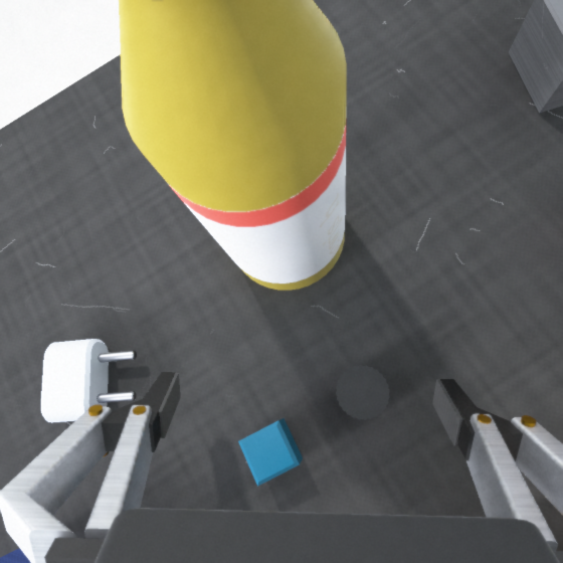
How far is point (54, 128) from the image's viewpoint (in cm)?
25.7

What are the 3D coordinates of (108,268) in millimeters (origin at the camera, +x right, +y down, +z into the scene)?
(-93, -7, 230)

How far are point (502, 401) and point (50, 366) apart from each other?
0.205 metres

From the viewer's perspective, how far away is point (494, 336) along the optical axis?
7.70 inches

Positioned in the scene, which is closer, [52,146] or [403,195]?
[403,195]

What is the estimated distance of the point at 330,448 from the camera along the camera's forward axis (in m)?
0.194

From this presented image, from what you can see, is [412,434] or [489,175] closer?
[412,434]

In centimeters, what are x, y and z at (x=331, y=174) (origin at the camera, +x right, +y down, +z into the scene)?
(1.4, -3.1, 12.5)

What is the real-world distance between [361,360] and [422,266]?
5.4 cm

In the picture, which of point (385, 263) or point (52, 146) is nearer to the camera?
point (385, 263)

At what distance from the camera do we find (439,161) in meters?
0.219

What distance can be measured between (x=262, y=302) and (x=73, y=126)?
0.159 metres

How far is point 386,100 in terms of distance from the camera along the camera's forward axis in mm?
231

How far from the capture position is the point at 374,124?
229 millimetres

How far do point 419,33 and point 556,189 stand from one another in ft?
0.369

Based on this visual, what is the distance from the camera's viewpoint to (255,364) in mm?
207

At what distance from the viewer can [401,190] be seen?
0.218 m
